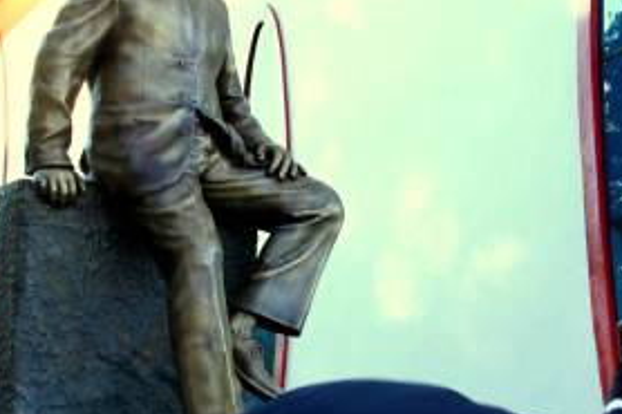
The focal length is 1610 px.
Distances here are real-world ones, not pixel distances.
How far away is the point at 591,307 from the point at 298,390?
15.0ft

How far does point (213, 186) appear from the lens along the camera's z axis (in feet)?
16.6

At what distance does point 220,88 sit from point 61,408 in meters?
1.20

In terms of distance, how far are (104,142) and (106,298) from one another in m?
0.48

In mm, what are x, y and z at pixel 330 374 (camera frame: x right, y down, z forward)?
(124, 1099, 10543)

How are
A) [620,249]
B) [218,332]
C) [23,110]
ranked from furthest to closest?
1. [23,110]
2. [620,249]
3. [218,332]

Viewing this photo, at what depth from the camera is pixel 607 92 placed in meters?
7.80

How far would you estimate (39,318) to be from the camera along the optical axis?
4.81 m

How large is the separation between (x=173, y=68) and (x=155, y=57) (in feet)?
0.21

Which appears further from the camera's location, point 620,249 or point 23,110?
point 23,110

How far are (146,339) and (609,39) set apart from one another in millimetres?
3651

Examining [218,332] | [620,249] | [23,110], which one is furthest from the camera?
[23,110]

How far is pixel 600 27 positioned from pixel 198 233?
11.9 ft

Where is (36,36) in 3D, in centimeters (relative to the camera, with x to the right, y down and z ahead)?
(-304, -189, 1787)

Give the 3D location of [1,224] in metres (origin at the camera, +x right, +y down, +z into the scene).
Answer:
(-0.96, 0.05, 4.95)

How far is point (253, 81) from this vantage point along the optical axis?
1220 cm

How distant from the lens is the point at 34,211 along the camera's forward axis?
15.8 feet

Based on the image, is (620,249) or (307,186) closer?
(307,186)

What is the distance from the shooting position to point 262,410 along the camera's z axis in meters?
3.32

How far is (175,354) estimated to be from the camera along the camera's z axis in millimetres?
4793

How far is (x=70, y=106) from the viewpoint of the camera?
4931mm

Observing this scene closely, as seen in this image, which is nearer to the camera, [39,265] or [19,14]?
[39,265]

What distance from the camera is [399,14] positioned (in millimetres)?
9994
